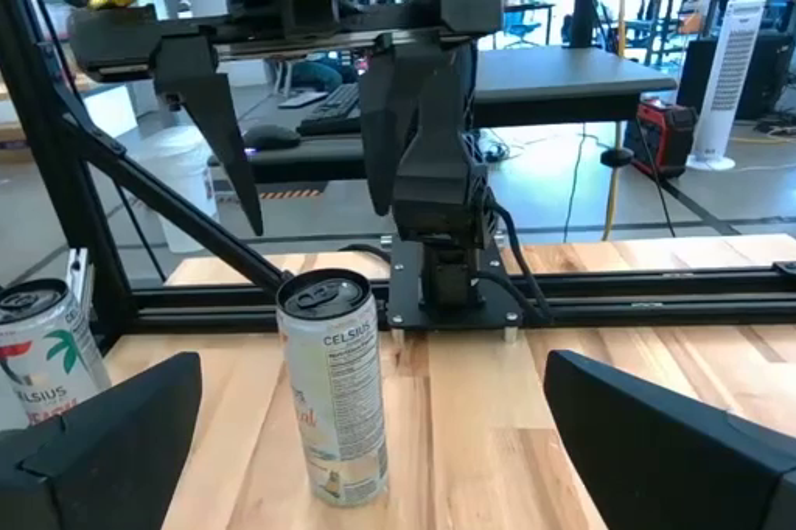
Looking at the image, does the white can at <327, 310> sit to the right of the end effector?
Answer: No
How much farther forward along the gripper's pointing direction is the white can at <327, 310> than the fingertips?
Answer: 6.1 in
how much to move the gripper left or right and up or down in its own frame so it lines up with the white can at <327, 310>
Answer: 0.5 in to the left, 2.2 in down
